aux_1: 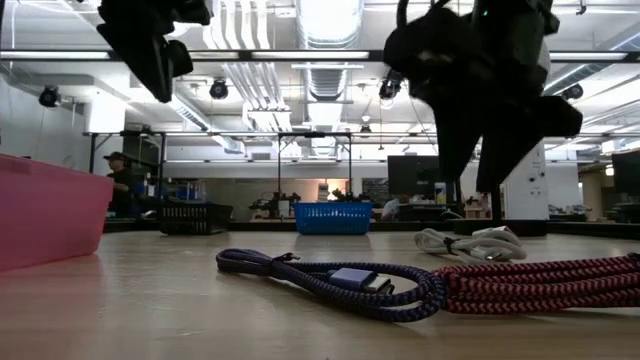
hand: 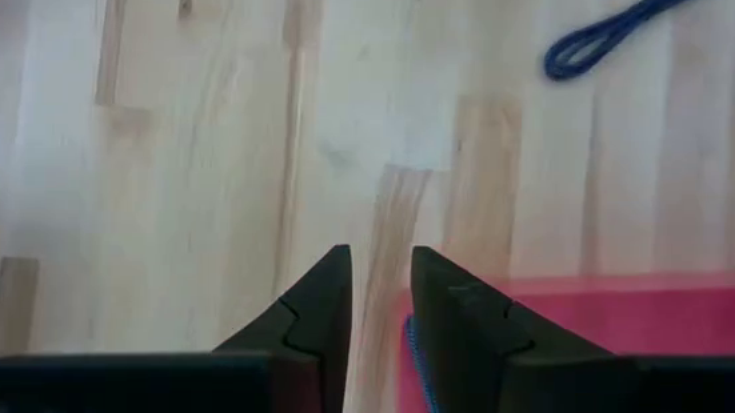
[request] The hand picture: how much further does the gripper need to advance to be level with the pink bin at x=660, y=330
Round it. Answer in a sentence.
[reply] For the fingertips to be even with the pink bin at x=660, y=330, the arm must advance 0.13 metres.
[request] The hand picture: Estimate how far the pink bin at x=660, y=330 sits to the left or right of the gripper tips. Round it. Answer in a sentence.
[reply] The side offset from the fingertips to the pink bin at x=660, y=330 works out to 0.19 metres to the right.
